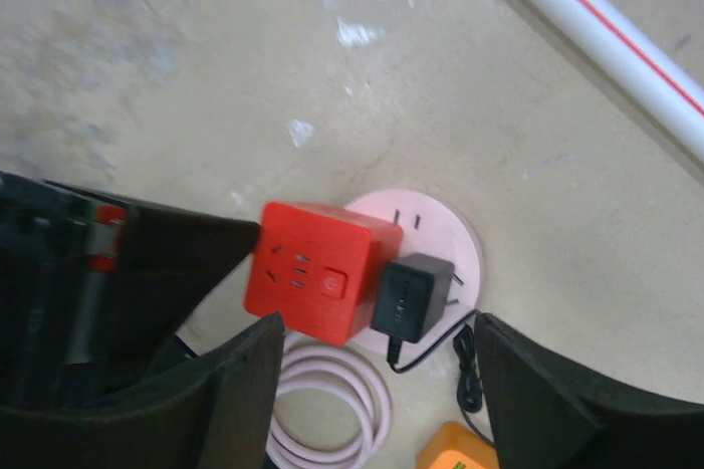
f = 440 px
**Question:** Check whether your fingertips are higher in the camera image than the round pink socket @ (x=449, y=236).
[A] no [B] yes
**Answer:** [A]

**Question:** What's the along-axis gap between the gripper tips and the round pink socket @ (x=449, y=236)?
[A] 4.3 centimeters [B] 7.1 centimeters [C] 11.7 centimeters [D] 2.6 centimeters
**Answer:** [C]

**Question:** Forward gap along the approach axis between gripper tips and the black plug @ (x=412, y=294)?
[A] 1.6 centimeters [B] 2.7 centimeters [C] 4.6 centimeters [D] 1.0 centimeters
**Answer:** [C]

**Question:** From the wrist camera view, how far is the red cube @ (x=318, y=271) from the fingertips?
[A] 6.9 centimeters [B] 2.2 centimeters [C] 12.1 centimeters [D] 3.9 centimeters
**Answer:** [A]

